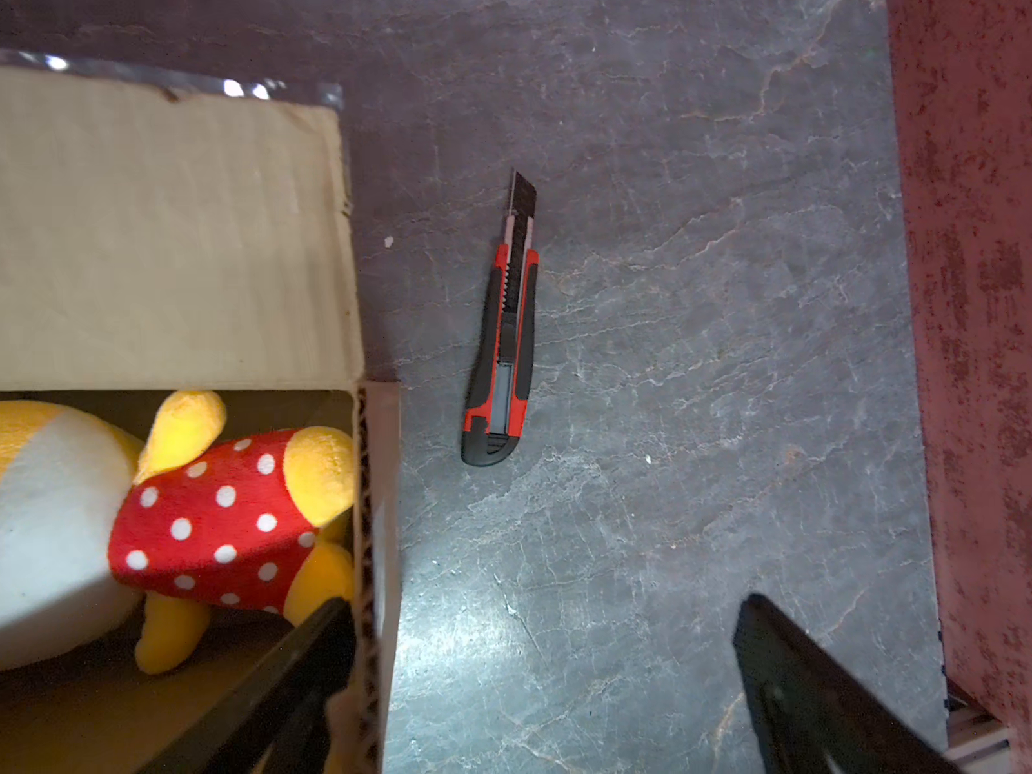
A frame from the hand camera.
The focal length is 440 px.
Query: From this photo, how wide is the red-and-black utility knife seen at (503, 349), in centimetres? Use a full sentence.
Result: The physical width of the red-and-black utility knife seen at (503, 349) comes out to 3.4 centimetres.
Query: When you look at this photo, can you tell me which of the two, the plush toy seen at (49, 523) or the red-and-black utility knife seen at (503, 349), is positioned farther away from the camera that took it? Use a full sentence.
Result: Of the plush toy seen at (49, 523) and the red-and-black utility knife seen at (503, 349), the more distant from the viewpoint is the red-and-black utility knife.
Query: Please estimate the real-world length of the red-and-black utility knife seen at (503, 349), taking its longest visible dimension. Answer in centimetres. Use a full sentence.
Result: The object referred to as the red-and-black utility knife seen at (503, 349) is roughly 18.5 centimetres long.
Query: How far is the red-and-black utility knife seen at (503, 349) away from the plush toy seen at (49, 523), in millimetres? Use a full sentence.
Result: The red-and-black utility knife seen at (503, 349) and the plush toy seen at (49, 523) are 215 millimetres apart.
